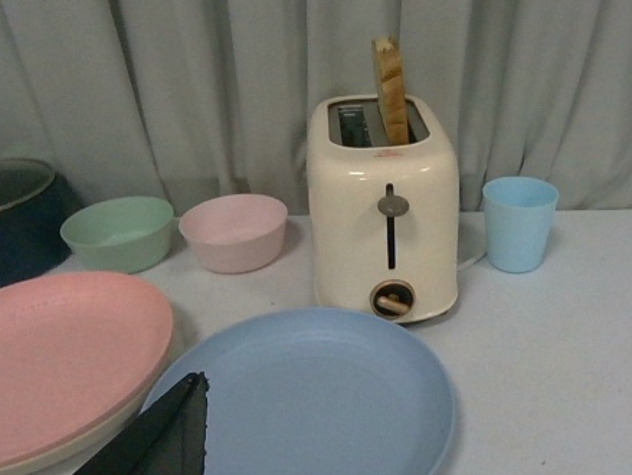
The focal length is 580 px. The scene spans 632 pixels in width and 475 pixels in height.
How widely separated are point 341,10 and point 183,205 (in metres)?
0.309

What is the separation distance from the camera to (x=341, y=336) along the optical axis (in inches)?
19.83

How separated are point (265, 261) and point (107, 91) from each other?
0.257 metres

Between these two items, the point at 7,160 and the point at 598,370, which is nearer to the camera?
the point at 598,370

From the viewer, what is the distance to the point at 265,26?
59.2 cm

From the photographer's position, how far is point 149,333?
1.763 feet

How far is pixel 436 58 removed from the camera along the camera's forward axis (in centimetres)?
59.4

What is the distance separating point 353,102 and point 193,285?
0.256 meters

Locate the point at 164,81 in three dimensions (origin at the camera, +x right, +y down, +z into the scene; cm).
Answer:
(-16.5, -17.2, 65.2)

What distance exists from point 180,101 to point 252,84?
92mm

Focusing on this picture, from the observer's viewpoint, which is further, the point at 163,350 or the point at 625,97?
the point at 625,97

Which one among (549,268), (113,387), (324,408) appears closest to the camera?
(324,408)

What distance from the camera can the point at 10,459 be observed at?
39.3 cm

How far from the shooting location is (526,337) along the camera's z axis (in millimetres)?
501

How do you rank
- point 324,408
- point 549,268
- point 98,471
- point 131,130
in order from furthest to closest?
1. point 131,130
2. point 549,268
3. point 324,408
4. point 98,471

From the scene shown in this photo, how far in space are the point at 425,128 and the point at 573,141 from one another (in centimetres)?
23.3

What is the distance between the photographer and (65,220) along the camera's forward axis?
66.4cm

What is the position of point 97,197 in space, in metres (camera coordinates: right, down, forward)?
(-0.270, -0.049, 0.740)

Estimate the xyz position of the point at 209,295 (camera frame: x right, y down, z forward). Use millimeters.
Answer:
(-107, 60, 597)

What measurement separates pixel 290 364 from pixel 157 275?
8.70 inches

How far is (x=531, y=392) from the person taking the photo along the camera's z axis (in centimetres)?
44.3

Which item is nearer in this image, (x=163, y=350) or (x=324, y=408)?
(x=324, y=408)

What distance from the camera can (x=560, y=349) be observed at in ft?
1.588
